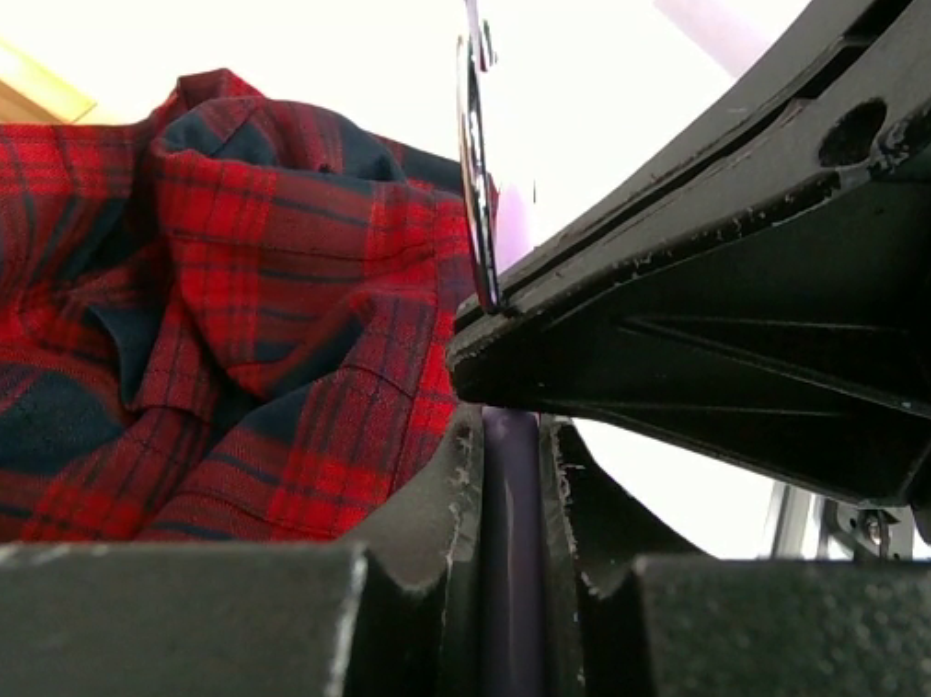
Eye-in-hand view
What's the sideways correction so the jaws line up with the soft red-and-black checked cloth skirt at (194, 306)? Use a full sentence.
The lateral offset of the soft red-and-black checked cloth skirt at (194, 306) from the gripper fingertips is 11.5 cm to the left.
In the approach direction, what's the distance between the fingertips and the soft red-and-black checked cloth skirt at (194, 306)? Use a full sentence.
Along the tool axis, the soft red-and-black checked cloth skirt at (194, 306) sits beyond the tool tip by 8.9 cm.
